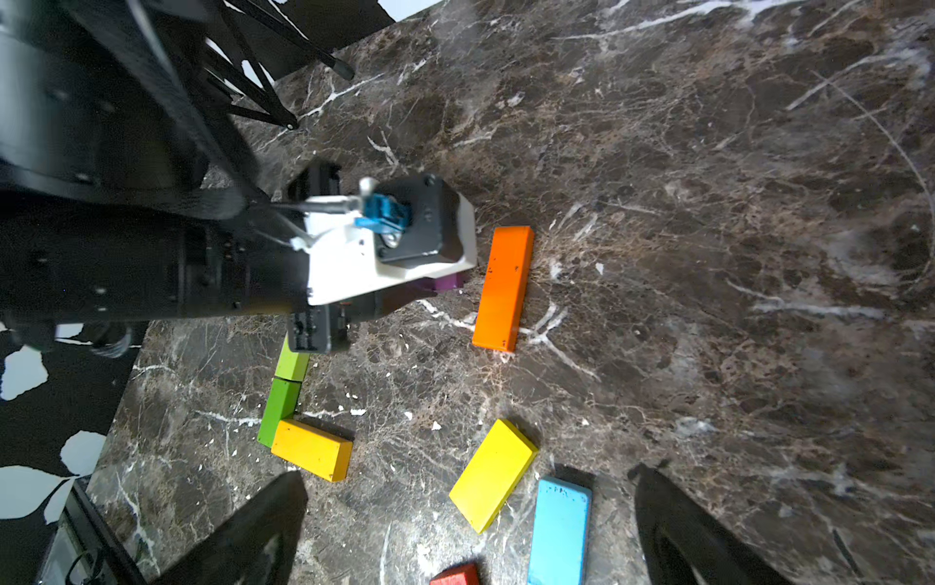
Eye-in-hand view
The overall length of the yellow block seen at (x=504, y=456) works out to 6.3 cm.
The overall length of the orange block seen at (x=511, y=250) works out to 8.8 cm.
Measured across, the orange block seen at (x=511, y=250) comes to 3.1 cm.
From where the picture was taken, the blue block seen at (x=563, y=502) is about 18.8 cm away.
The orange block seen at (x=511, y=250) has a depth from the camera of 24.7 cm.
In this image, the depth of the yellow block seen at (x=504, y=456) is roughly 21.1 cm.
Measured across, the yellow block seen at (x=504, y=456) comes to 3.1 cm.
